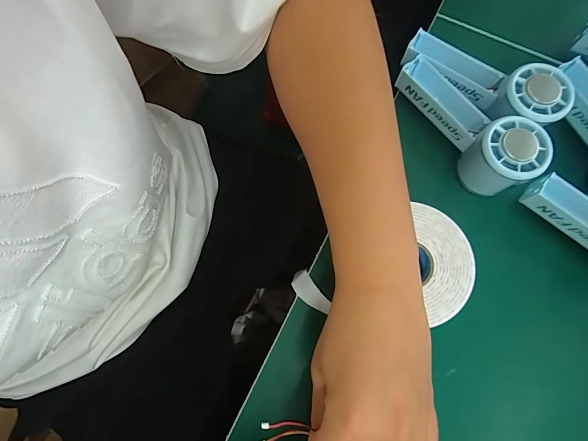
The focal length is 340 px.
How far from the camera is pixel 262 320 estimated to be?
0.605 metres

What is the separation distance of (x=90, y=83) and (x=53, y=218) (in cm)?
9.7

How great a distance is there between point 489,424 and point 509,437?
1.8cm

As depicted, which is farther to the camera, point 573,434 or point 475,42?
point 475,42

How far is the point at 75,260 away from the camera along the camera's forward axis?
0.285 meters

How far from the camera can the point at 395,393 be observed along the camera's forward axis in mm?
197

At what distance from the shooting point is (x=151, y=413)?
0.447 m

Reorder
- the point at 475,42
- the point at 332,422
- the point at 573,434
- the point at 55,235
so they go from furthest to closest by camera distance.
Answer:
1. the point at 475,42
2. the point at 573,434
3. the point at 55,235
4. the point at 332,422

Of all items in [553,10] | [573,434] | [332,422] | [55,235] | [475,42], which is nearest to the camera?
[332,422]

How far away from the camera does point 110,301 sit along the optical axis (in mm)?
330

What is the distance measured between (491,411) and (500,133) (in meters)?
0.241

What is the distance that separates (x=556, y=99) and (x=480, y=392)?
10.36 inches

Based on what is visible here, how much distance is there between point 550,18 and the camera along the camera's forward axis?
1.608 feet

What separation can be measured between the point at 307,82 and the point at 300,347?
0.223m

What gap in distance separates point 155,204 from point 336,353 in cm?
22.3

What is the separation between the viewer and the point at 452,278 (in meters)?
0.301

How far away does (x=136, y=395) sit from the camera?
45.2 cm

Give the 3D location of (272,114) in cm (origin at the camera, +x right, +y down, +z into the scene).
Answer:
(-7.0, -33.9, 110.2)

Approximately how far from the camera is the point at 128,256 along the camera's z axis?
32.9cm

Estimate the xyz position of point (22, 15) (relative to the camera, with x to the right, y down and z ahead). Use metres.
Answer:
(-0.129, -0.097, 0.163)

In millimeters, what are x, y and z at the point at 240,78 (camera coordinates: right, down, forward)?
(-174, -459, 1106)

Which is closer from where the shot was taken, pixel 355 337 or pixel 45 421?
pixel 355 337
